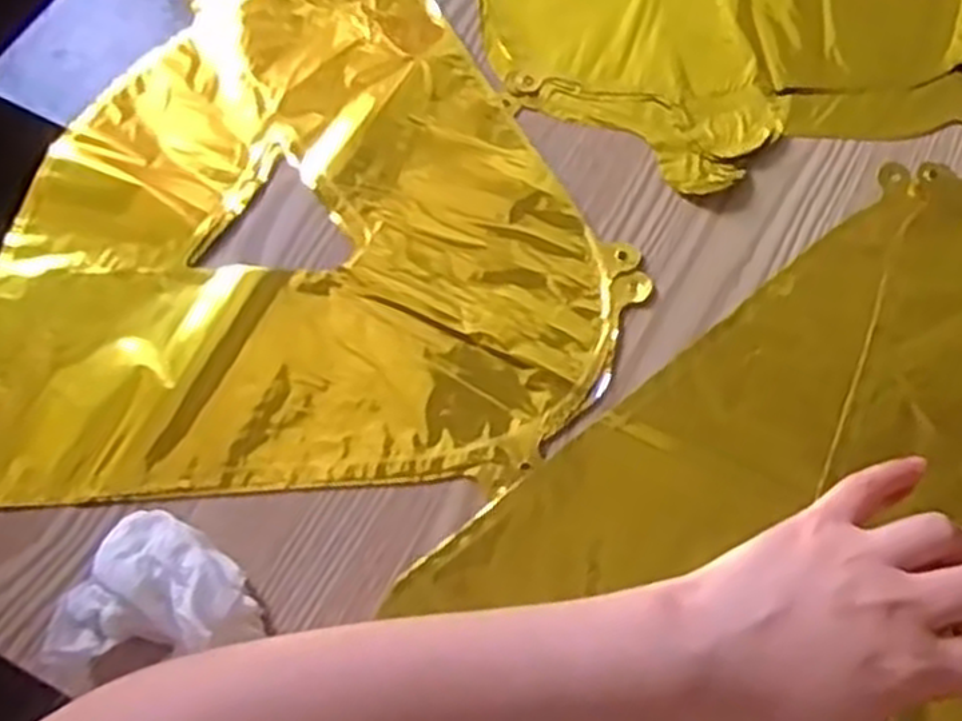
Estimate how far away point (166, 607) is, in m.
0.373
